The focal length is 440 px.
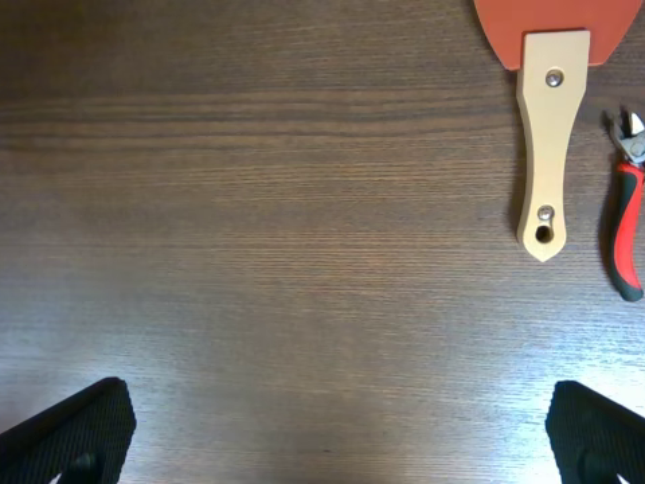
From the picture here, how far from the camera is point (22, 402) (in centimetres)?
37.1

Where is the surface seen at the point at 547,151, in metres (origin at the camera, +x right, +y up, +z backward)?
(0.131, 0.053, -0.248)

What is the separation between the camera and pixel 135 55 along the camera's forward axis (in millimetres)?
302

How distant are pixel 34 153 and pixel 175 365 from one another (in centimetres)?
19.0

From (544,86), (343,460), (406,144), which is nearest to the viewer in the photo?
(544,86)

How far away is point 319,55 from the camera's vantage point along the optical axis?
0.278 metres

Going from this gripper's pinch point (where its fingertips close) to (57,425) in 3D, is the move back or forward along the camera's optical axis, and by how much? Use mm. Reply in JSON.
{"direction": "back", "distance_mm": 22}

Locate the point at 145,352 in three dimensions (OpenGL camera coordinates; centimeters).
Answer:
(-13.6, -8.5, -34.0)

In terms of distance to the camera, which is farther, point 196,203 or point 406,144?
point 196,203

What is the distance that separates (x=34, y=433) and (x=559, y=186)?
26.5 centimetres

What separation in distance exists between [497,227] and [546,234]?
29 millimetres

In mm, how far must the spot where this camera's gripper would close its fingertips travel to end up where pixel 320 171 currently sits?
212

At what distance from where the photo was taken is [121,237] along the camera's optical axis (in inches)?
12.87

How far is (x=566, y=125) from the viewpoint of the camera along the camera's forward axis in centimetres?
24.3

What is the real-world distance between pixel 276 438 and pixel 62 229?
227 mm

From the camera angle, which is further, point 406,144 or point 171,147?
point 171,147

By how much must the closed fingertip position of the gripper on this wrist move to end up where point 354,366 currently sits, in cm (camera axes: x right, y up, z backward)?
(2.0, -5.4, -21.4)

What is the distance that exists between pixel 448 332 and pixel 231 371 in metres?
0.161

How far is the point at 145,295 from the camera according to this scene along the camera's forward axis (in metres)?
0.331

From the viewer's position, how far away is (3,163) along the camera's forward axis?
33.6cm

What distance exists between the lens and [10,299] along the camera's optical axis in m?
0.355

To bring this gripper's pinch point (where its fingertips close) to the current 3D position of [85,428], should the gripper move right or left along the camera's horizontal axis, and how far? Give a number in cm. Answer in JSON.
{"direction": "left", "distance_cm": 4.6}

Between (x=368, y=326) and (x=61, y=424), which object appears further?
(x=368, y=326)

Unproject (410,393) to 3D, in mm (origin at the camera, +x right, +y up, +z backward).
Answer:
(62, -106, -304)

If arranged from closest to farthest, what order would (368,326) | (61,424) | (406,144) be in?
1. (61,424)
2. (406,144)
3. (368,326)

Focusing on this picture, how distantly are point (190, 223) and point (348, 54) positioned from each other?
159 millimetres

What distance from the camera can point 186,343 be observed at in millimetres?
332
